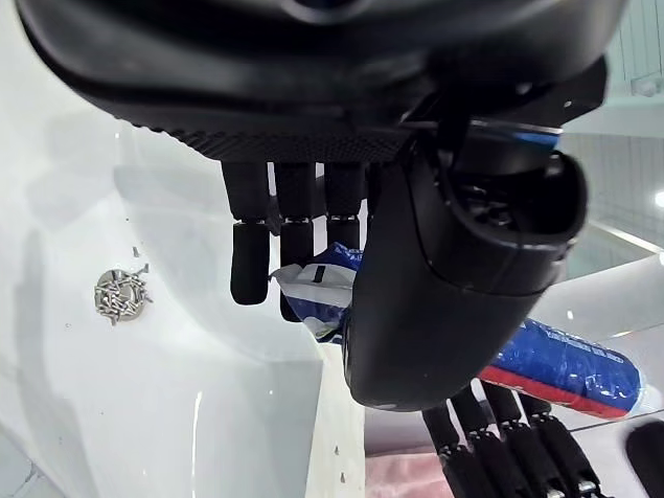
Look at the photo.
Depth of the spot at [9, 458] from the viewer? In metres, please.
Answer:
0.130 m
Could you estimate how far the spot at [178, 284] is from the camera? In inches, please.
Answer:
16.9 in
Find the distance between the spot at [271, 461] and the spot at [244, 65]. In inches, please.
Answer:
15.1 in
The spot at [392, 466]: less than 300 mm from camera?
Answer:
no
